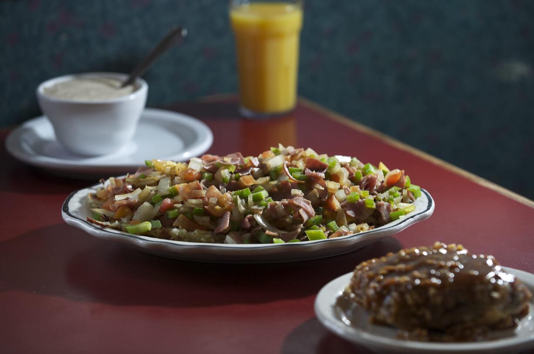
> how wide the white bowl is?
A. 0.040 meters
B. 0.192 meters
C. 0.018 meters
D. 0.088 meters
D. 0.088 meters
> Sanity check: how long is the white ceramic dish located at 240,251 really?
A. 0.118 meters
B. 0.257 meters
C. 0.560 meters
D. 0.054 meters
B. 0.257 meters
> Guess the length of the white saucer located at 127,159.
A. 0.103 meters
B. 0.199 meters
B. 0.199 meters
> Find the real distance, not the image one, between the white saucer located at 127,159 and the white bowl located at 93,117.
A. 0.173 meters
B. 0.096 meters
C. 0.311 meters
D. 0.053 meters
D. 0.053 meters
